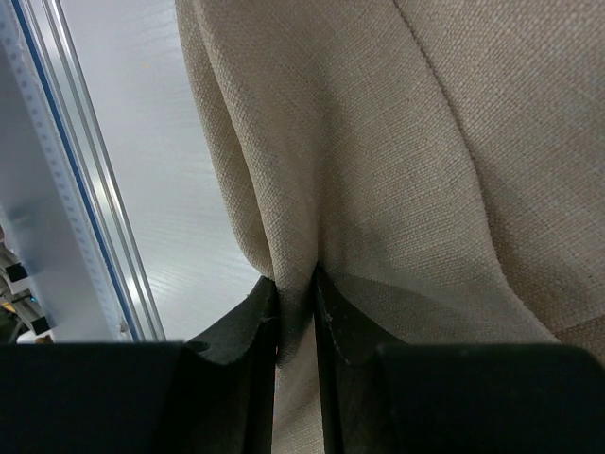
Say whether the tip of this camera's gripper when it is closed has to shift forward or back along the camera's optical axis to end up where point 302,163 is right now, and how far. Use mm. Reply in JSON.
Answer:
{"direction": "back", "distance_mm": 29}

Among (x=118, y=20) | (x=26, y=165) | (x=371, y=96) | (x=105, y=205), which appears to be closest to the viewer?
(x=371, y=96)

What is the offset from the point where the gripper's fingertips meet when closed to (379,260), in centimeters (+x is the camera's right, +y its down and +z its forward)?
(2.8, -1.0, -2.5)

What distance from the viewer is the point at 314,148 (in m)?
0.121

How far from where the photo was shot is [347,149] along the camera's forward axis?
0.119 metres

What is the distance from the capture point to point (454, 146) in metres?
0.097

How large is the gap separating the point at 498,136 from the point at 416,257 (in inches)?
1.61

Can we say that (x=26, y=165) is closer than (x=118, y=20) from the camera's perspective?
No

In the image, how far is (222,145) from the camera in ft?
0.390

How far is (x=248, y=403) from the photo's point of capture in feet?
0.222

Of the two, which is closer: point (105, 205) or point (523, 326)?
point (523, 326)

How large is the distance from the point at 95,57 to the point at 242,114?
0.167 m

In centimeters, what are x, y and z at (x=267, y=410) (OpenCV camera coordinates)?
(-0.9, 5.1, 10.3)

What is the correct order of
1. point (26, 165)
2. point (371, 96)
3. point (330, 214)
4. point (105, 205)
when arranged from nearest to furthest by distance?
point (371, 96), point (330, 214), point (105, 205), point (26, 165)

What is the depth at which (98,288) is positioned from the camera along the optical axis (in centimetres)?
37.7

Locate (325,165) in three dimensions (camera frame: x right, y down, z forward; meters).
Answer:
(0.008, -0.021, 0.124)

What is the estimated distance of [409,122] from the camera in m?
0.103

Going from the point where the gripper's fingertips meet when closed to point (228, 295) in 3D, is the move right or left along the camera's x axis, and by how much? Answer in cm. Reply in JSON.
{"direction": "left", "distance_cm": 3.9}

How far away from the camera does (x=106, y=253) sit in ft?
1.064

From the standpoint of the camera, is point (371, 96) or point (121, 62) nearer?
point (371, 96)

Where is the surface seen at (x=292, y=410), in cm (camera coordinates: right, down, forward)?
(-0.3, 7.6, 15.3)

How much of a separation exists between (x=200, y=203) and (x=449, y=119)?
5.35 inches

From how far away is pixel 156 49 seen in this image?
0.174 meters

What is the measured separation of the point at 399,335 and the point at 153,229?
0.184m

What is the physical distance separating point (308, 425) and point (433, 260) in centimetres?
9.6

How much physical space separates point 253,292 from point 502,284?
0.074 metres

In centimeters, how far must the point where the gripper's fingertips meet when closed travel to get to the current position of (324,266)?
1.7
